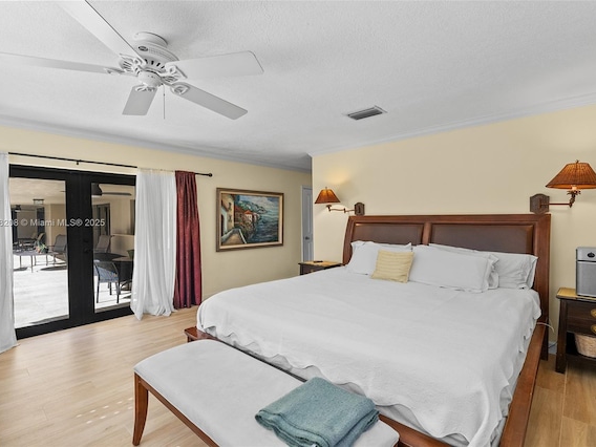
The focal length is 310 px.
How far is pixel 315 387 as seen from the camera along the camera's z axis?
1.54m

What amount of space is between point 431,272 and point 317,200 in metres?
2.14

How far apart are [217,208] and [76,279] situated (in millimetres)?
2141

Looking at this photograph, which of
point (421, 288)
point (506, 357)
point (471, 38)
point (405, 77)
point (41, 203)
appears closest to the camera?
point (506, 357)

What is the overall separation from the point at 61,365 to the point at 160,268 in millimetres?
1701

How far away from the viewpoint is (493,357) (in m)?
1.52

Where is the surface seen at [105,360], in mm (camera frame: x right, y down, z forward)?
(-1854, 1320, 3084)

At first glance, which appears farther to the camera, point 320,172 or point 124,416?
point 320,172

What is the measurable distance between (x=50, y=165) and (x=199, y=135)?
66.7 inches

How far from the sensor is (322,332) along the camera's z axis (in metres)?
1.89

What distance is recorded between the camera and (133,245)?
14.7 ft

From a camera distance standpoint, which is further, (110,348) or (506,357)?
(110,348)

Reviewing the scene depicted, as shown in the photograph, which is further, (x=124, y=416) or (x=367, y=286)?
(x=367, y=286)

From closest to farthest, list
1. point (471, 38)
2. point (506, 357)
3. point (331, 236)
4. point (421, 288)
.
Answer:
point (506, 357), point (471, 38), point (421, 288), point (331, 236)

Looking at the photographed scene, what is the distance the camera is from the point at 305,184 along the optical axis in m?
6.78

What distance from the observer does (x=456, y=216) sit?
357 cm

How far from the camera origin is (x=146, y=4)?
1633mm

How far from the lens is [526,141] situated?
3.15 metres

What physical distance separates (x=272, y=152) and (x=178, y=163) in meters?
1.44

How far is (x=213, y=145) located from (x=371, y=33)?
10.6 feet

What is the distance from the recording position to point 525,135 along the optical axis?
3157 mm

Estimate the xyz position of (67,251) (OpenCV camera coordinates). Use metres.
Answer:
(-2.80, 0.34, 3.90)

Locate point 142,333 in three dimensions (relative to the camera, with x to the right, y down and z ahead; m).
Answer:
(-1.85, 1.30, 3.78)
